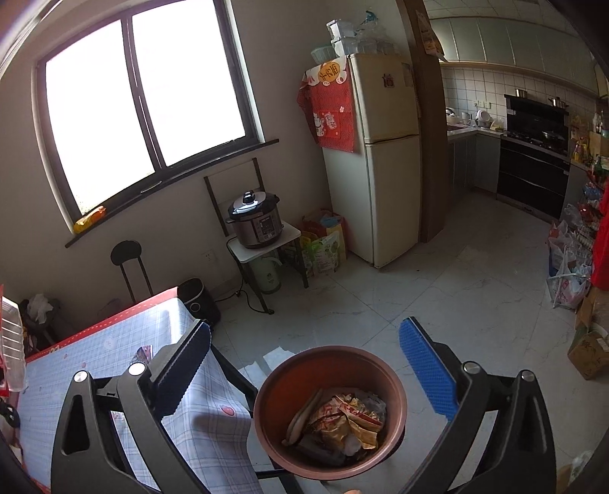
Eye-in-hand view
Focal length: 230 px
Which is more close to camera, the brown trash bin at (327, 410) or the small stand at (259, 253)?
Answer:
the brown trash bin
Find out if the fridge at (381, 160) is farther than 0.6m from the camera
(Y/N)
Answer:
Y
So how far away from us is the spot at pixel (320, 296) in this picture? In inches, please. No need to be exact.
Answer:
approximately 59in
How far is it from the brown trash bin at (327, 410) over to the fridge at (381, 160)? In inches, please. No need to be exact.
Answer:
approximately 47in
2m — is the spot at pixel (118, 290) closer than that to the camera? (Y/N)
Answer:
Y
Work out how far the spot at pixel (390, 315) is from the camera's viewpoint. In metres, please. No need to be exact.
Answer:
approximately 1.25m
